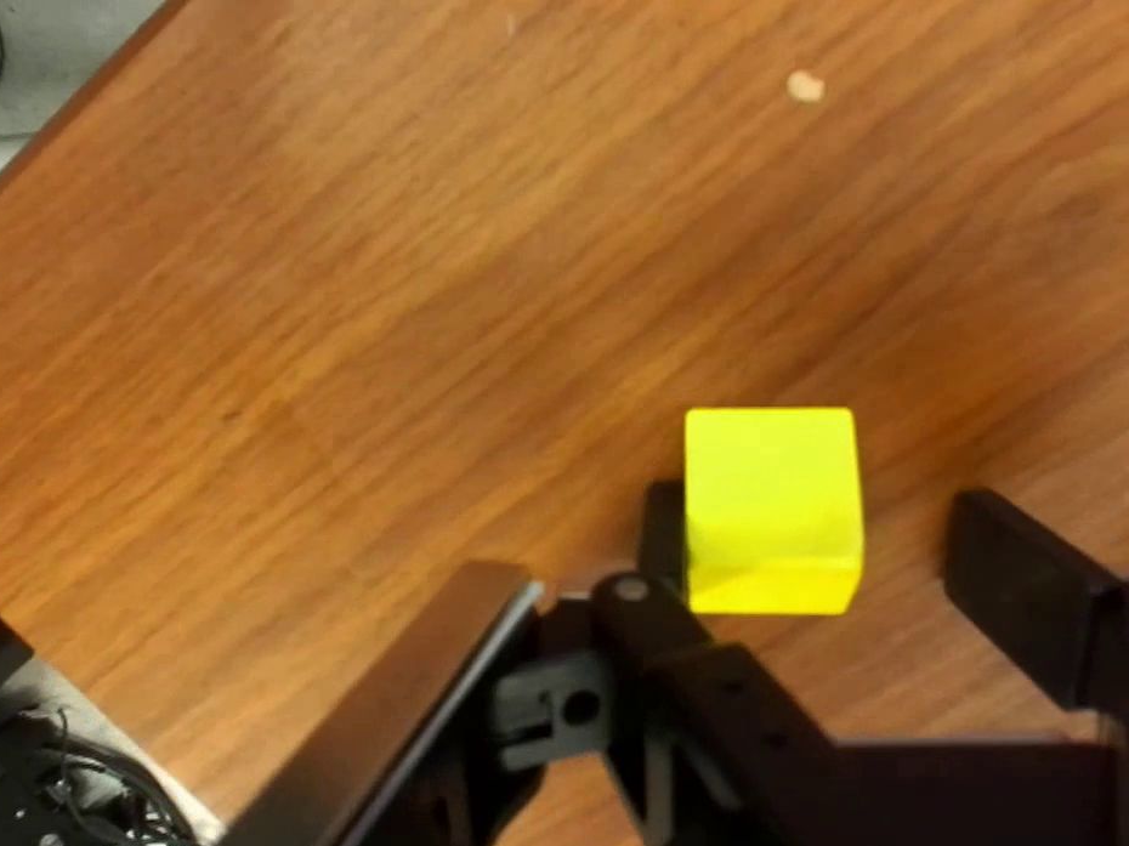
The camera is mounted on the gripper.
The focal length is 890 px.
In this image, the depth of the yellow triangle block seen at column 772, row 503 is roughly 154 mm.
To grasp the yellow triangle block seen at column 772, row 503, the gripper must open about 30 mm.
